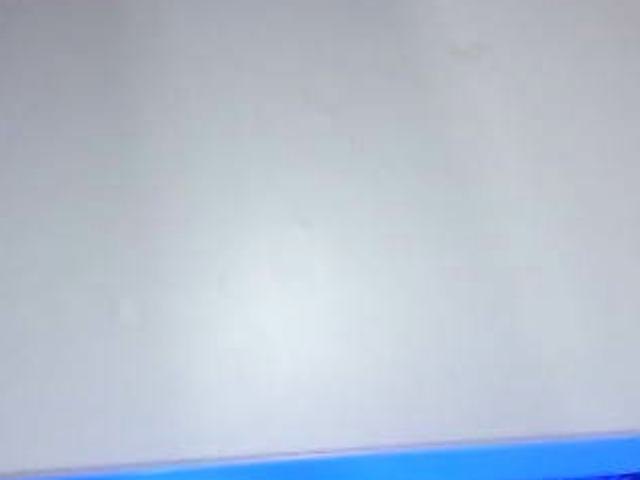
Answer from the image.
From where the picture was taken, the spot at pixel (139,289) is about 23.0cm away.
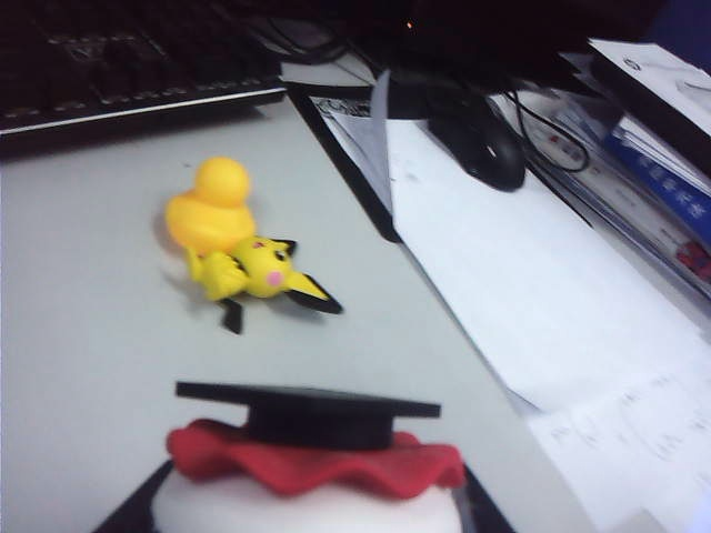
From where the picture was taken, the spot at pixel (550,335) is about 33.2cm away.
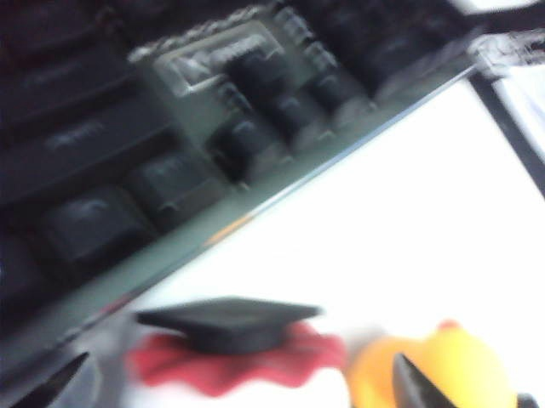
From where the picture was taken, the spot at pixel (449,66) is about 16.2cm away.
